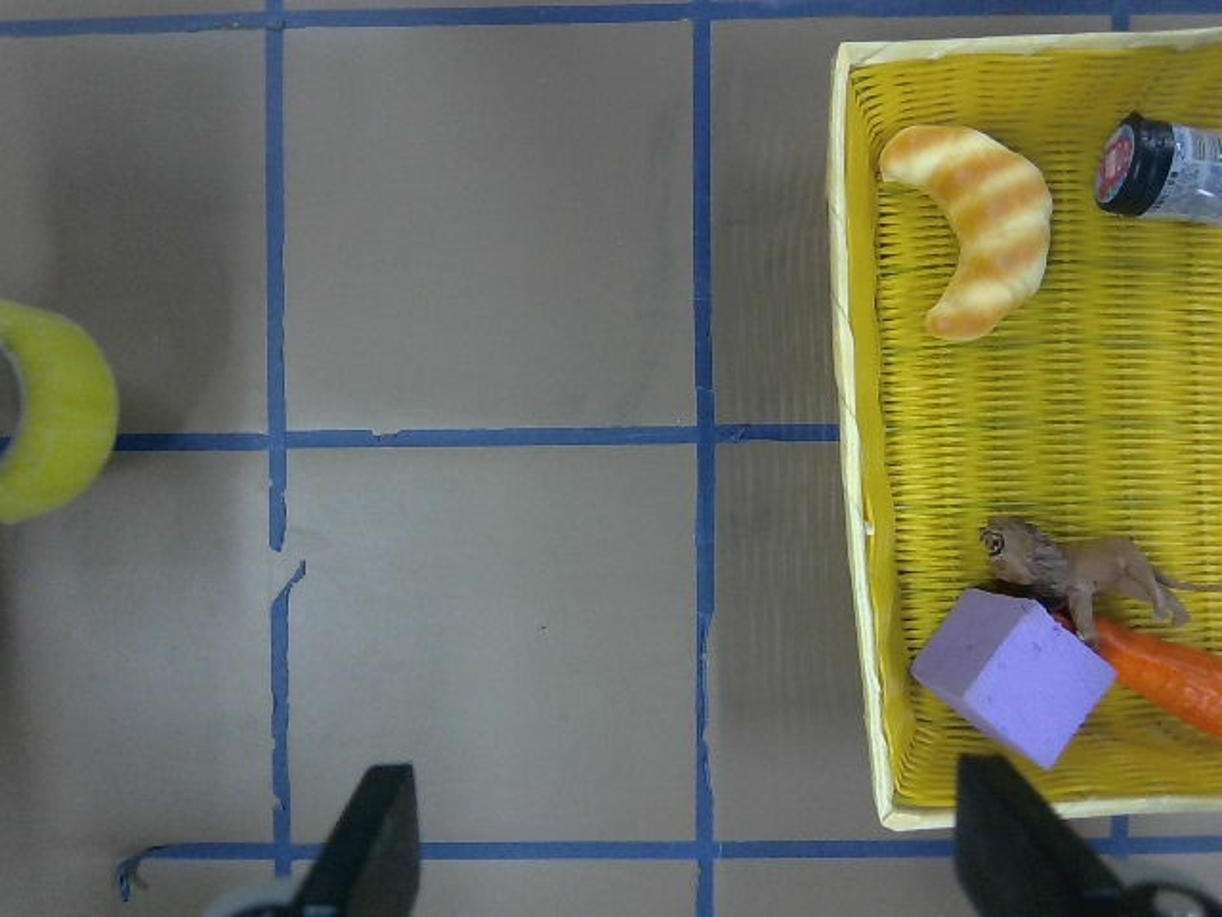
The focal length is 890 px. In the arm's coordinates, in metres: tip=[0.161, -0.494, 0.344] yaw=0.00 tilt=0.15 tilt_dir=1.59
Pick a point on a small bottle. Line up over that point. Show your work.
Small bottle: pixel (1159, 167)
Spot straight below the gripper: (645, 590)
Gap right in the image ~ 0.260 m
Gap up in the image ~ 0.210 m
Image right, in the arm's axes = (cos(yaw), sin(yaw)) = (cos(0.00), sin(0.00)) = (1.000, 0.000)
Image up, in the arm's axes = (-sin(yaw), cos(yaw)) = (0.000, 1.000)
Move = gap right * image right + gap up * image up = 0.260 * (1.000, 0.000) + 0.210 * (0.000, 1.000) = (0.260, 0.210) m
Target = tip + move = (0.161, -0.494) + (0.260, 0.210) = (0.421, -0.284) m
Distance to move = sqrt(0.260**2 + 0.210**2) = 0.334 m
Already lined up (within 0.02 m)? 0.334 >= 0.02, so no
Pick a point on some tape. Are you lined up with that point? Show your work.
Tape: pixel (62, 444)
Spot straight below the gripper: (645, 590)
Gap right in the image ~ -0.277 m
Gap up in the image ~ 0.083 m
Image right, in the arm's axes = (cos(yaw), sin(yaw)) = (cos(0.00), sin(0.00)) = (1.000, 0.000)
Image up, in the arm's axes = (-sin(yaw), cos(yaw)) = (0.000, 1.000)
Move = gap right * image right + gap up * image up = -0.277 * (1.000, 0.000) + 0.083 * (0.000, 1.000) = (-0.277, 0.083) m
Target = tip + move = (0.161, -0.494) + (-0.277, 0.083) = (-0.116, -0.411) m
Distance to move = sqrt((-0.277)**2 + 0.083**2) = 0.289 m
Lined up (within 0.02 m)? 0.289 >= 0.02, so no
